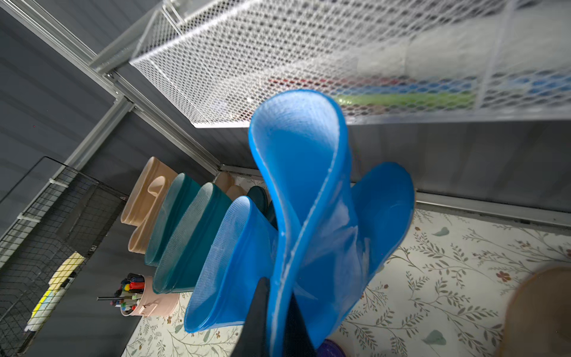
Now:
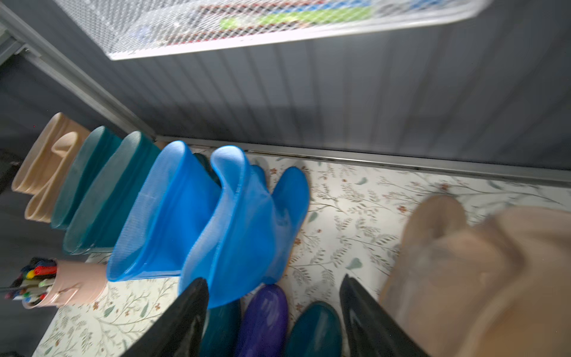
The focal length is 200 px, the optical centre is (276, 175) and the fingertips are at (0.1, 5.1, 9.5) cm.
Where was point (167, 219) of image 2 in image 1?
[235, 271]
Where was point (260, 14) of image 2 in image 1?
[333, 92]
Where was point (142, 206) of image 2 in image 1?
[213, 258]
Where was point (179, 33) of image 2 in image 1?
[252, 108]
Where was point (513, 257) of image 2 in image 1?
out of view
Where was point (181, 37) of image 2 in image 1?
[253, 112]
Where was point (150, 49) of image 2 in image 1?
[226, 120]
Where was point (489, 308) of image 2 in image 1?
out of view
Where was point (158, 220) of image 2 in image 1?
[228, 273]
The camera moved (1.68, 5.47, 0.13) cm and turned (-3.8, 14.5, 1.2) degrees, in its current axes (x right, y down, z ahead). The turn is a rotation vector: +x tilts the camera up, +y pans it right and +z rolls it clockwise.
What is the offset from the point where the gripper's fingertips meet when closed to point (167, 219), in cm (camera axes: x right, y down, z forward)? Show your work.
In image 1: (235, 271)
Lens distortion: small
Corrected for the turn = (235, 271) rotated by (3.8, -14.5, -1.2) degrees = (182, 264)
Shift in y = 264 − 219 = 45 px
Pixels from centre = 264 − 175 = 89 px
Depth = (focal length × move down − pixels from centre × move ahead) / shift = (200 × 5.47 − 89 × 0.13) / 45 = (1094 − 11.57) / 45 = 1082.43 / 45 = 24.1 cm
Right of the camera ≈ -13.2 cm
Down from the camera ≈ 4.9 cm
From the fingertips = (right, down, depth) − fingertips = (-13.2, 4.9, 24.1) − (0.1, 5.1, 9.5) = (-13.3, -0.2, 14.6) cm
Would closing now pinch that exact spot? no
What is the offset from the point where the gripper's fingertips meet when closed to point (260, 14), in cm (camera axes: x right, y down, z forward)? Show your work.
In image 1: (333, 92)
Lens distortion: small, but non-square pixels can throw off triangulation
Depth ≈ 18.4 cm
Right of the camera ≈ -1.4 cm
Down from the camera ≈ -13.8 cm
From the fingertips = (right, down, depth) − fingertips = (-1.4, -13.8, 18.4) − (0.1, 5.1, 9.5) = (-1.5, -18.9, 8.9) cm
Would closing now pinch that exact spot? no
